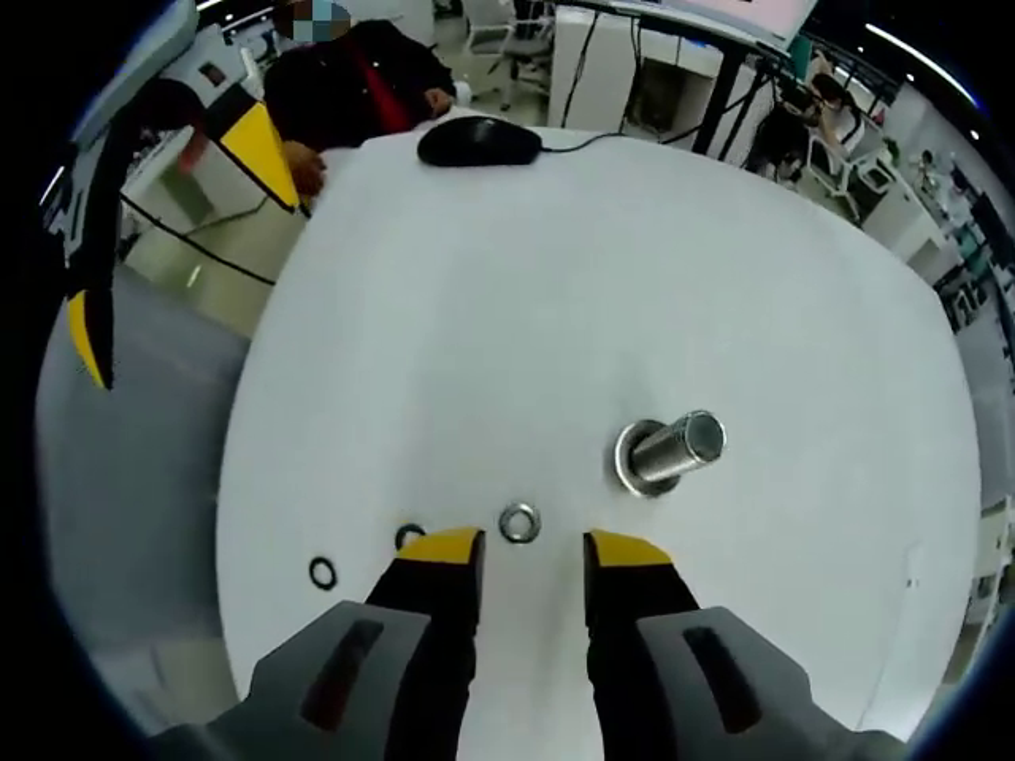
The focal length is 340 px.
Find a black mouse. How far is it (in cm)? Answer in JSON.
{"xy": [470, 141], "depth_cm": 22.3}
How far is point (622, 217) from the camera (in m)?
0.22
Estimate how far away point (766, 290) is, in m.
0.20
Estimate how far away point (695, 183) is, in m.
0.25
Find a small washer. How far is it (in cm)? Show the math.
Pixel: (509, 516)
Edges: (498, 523), (540, 523)
Apparent span = 540 - 498 = 42 px
Real span ≈ 1.9 cm
Distance = focal length × real span / apparent span = 340 × 1.9 / 42 = 15.4 cm
